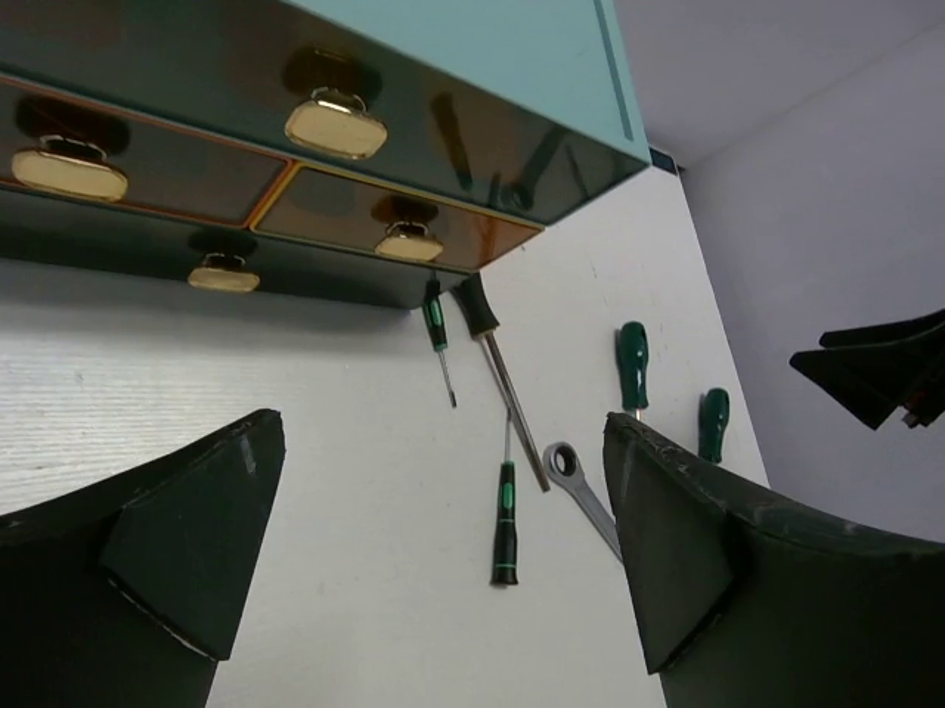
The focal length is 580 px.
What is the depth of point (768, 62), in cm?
71.5
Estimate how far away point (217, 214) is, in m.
0.301
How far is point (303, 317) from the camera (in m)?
0.418
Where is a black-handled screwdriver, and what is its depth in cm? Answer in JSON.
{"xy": [507, 539], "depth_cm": 46.0}
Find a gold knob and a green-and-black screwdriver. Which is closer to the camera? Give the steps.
Gold knob: at (332, 124), depth ≈ 22.5 cm
Green-and-black screwdriver: at (431, 306), depth ≈ 48.4 cm
Depths: 22.5 < 48.4
Closer: gold knob
